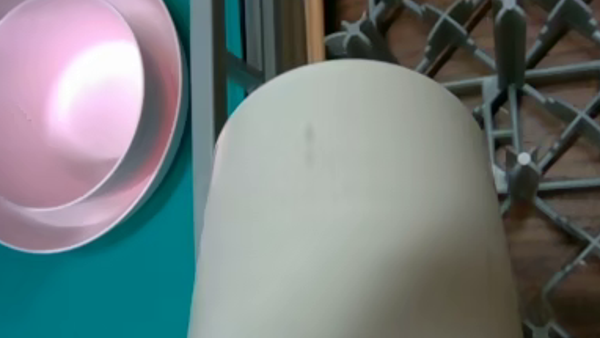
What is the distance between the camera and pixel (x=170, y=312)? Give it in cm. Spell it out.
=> Thirty centimetres.
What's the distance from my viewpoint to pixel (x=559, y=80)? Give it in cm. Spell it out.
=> Twenty-two centimetres.
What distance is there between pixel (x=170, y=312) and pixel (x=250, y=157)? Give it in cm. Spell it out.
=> Twenty-three centimetres.
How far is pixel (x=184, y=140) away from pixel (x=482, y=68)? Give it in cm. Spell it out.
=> Seventeen centimetres.
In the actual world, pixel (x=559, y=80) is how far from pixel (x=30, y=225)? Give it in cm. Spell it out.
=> Thirty-one centimetres.
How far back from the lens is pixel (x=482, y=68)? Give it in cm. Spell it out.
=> Twenty-four centimetres.
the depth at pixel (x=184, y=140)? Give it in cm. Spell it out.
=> Thirty-one centimetres.
